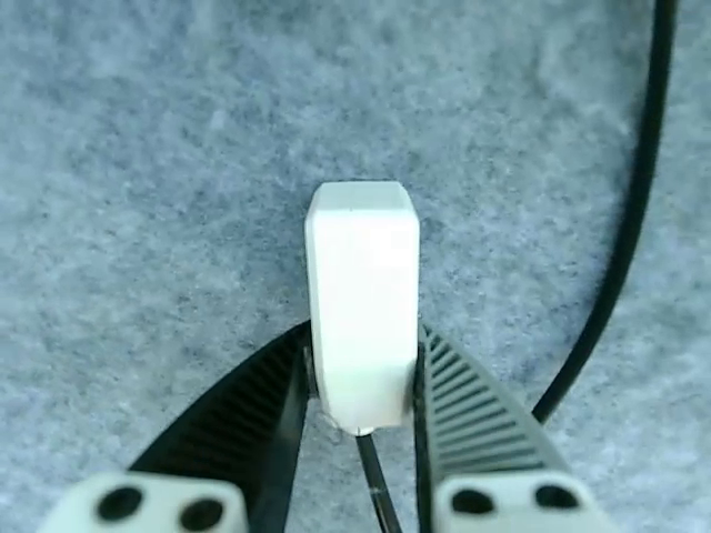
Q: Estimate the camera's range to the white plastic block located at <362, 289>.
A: 101 millimeters
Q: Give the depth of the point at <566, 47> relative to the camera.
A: 101 millimeters
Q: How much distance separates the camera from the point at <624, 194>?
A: 115 millimeters
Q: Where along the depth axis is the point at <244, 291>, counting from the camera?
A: 130 millimeters
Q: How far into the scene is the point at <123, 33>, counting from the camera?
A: 103 millimeters
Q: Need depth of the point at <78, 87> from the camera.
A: 108 millimeters
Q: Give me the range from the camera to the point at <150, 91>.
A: 108 millimeters
